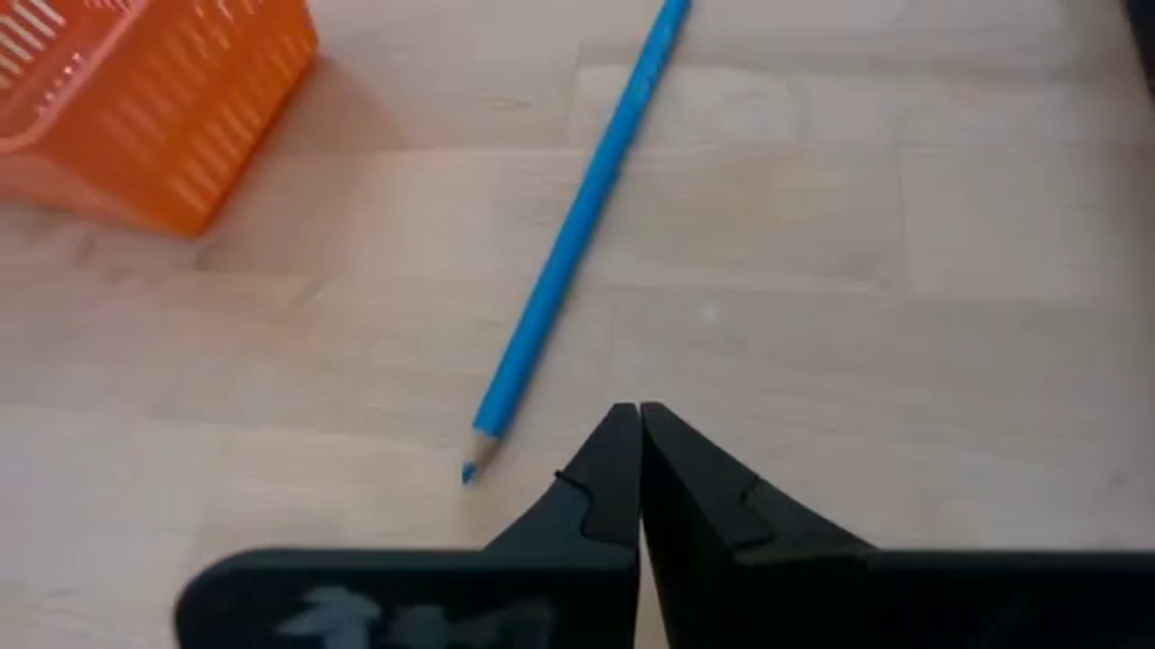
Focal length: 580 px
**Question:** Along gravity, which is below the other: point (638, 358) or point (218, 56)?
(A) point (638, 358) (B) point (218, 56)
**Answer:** (A)

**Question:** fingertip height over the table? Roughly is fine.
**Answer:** 3 cm.

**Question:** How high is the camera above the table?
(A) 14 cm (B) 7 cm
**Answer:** (A)

